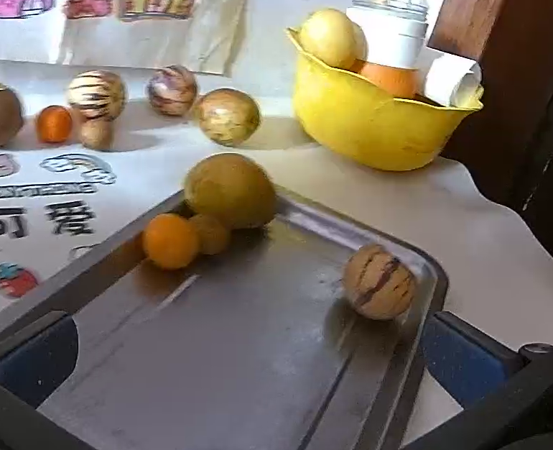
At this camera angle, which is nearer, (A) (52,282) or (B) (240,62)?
(A) (52,282)

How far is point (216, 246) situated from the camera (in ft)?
1.153

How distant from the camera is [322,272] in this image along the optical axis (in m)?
0.381

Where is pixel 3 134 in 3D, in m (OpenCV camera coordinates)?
(-0.211, -0.067, 0.373)

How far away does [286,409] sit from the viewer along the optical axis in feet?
0.898

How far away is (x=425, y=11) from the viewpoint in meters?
0.482

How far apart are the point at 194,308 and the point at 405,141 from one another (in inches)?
10.96

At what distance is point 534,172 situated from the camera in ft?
2.477

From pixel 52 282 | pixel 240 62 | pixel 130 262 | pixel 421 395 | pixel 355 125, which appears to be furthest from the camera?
pixel 240 62

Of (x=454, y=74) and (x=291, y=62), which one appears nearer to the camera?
(x=454, y=74)

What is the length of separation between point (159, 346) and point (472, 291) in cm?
25.7

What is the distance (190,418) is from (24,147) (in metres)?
0.270

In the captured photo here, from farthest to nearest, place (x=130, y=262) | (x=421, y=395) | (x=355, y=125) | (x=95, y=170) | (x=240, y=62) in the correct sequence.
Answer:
(x=240, y=62)
(x=355, y=125)
(x=95, y=170)
(x=130, y=262)
(x=421, y=395)

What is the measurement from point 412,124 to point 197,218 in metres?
0.237

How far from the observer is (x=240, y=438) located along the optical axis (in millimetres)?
250

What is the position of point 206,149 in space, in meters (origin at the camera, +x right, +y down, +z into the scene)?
(-0.064, -0.069, 0.484)

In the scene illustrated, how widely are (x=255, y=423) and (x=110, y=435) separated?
0.073 metres

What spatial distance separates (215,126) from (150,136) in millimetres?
60

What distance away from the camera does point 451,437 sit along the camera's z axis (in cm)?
6.5

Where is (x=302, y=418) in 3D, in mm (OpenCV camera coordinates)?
(14, 102, 271)

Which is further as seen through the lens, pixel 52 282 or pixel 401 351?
pixel 401 351

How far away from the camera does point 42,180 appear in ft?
1.228

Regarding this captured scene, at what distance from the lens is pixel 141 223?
348 millimetres
